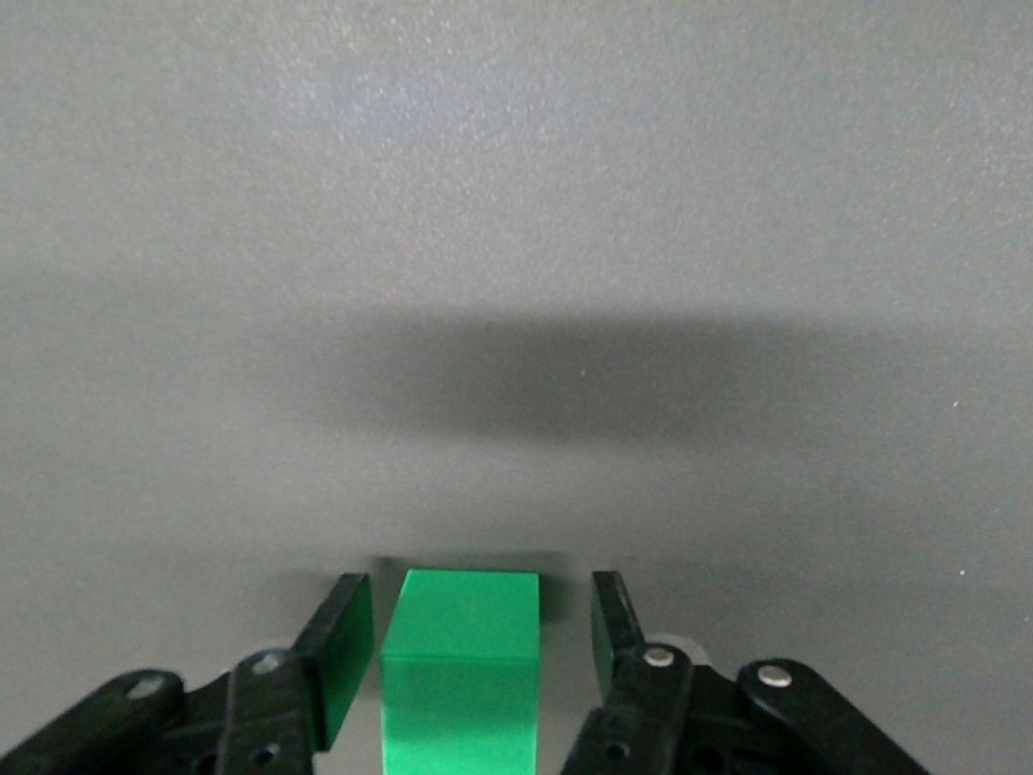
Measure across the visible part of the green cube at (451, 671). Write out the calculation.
Real size: about 3.3 cm
Endpoints: (381, 671), (539, 671)
Size in pixels = 539 - 381 = 158 px
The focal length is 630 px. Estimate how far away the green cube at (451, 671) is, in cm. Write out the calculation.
Depth = focal length * real size / size in pixels = 630 * 3.3 / 158 = 13.2 cm
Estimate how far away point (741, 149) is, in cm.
13.6
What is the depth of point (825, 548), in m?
0.16
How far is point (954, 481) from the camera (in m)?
0.15
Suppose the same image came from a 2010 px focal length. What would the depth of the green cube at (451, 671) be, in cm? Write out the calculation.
Depth = focal length * real size / size in pixels = 2010 * 3.3 / 158 = 42.0 cm
